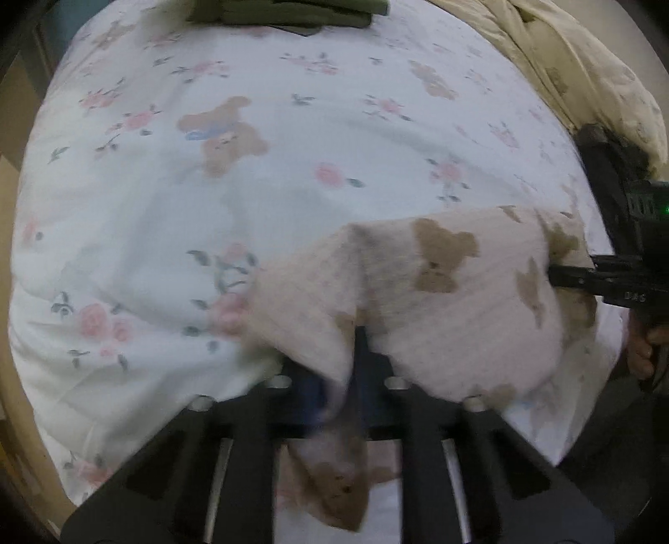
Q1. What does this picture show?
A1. It shows a black gripper handling a pale cloth with brown bear shapes on top of a white, flower-patterned fabric surface.

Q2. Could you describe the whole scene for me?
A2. A black gripper reaches in from the bottom of the view and holds a pale pinkish cloth with brown bear shapes on it. The cloth lies over a white fabric surface printed with pink flowers and teddy bears. Folded green fabric sits at the top, cream fabric is bunched at the upper right, and a hand and another dark device are at the right edge.

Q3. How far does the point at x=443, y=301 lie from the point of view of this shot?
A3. 13.0 cm

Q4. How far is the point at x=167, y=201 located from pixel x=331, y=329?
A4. 11.8 cm

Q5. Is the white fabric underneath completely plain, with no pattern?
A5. No, it is printed with pink flowers and teddy bears.

